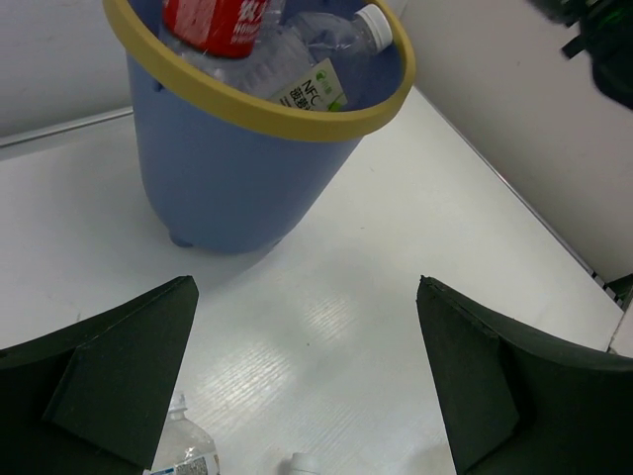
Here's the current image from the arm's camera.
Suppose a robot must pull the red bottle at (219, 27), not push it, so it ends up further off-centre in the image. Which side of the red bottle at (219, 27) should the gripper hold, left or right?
left
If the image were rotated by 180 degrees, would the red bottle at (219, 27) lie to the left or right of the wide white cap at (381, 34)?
right
